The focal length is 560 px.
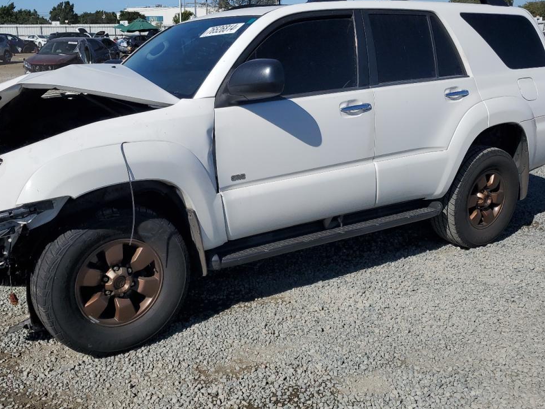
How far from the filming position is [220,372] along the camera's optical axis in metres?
3.13

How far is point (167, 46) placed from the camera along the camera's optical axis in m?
4.22

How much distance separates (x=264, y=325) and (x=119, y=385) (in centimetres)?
101

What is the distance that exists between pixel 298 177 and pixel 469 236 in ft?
6.06

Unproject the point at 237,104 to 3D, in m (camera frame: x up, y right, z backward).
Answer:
(0.61, -0.22, -3.41)

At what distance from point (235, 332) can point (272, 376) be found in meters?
0.51

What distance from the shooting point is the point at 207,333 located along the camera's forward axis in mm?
3522

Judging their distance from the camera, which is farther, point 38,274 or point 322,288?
point 322,288

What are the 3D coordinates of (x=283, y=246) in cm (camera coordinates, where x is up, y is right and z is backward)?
(-28, 8, -369)

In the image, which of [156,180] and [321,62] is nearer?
[156,180]

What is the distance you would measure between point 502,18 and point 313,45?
200 centimetres

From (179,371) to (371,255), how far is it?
2.16 m

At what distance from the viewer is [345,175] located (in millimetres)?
3861

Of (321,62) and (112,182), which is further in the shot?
(321,62)

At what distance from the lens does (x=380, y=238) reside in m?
5.08

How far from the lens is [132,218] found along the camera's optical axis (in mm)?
3159

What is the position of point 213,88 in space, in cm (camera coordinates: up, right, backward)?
(70, -36, -337)

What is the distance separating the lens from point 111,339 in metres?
3.19

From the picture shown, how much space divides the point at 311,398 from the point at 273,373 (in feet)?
0.97

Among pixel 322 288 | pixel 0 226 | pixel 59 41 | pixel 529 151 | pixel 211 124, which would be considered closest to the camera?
pixel 0 226

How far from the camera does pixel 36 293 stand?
9.80 feet

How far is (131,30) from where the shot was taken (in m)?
40.8

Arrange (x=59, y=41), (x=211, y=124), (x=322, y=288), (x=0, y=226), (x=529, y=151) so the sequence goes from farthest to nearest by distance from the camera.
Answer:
(x=59, y=41) > (x=529, y=151) > (x=322, y=288) > (x=211, y=124) > (x=0, y=226)
